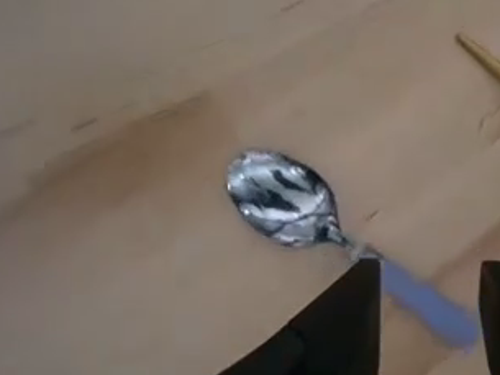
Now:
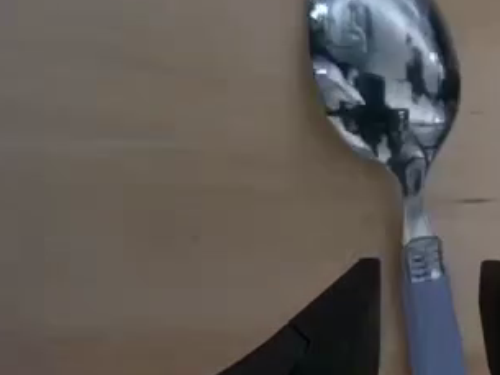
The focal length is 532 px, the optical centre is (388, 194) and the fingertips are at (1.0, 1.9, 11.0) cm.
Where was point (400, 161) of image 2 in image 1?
[321, 232]
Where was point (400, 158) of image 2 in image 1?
[320, 231]
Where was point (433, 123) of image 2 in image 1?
[321, 200]
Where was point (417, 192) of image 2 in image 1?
[345, 240]
